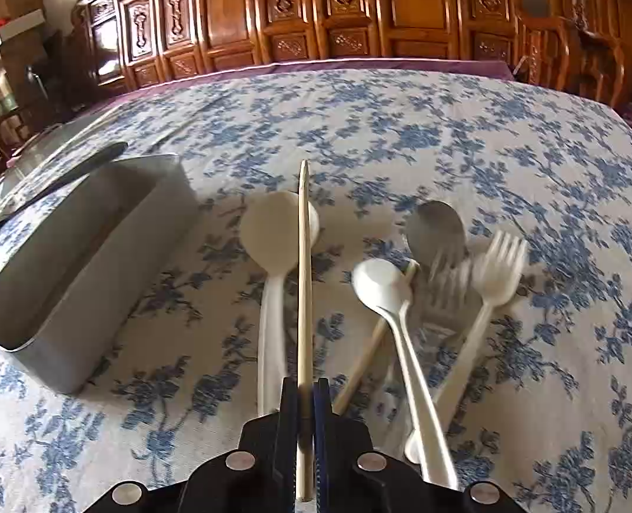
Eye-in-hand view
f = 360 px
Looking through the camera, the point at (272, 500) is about 6.4 cm away.
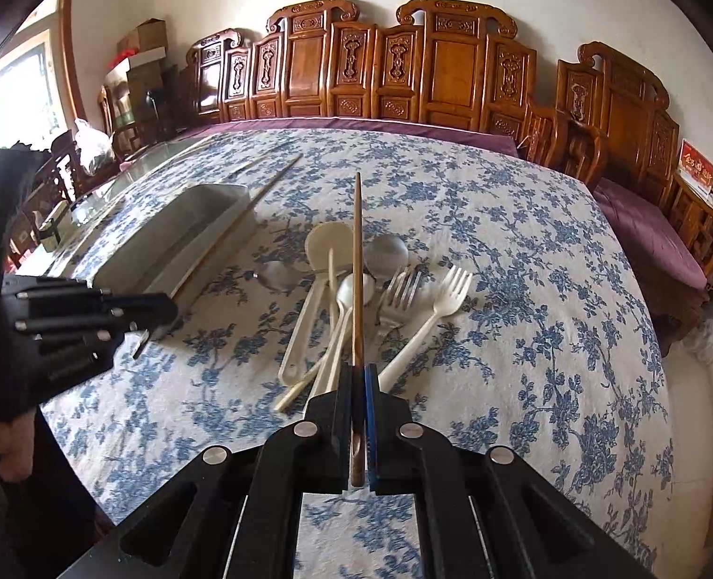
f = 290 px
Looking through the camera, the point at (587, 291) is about 26.1 cm away.
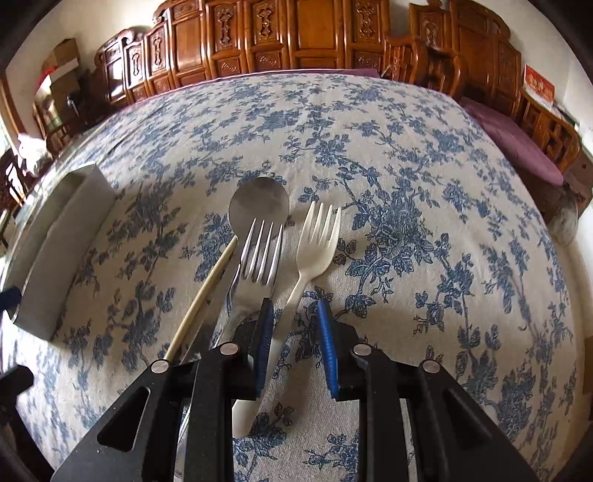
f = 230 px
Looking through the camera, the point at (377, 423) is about 4.4 cm away.
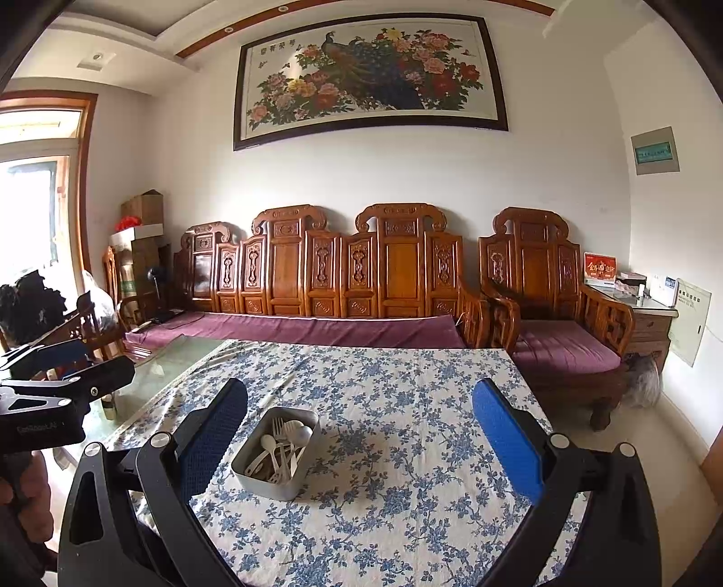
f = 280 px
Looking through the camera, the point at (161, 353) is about 91.5 cm away.
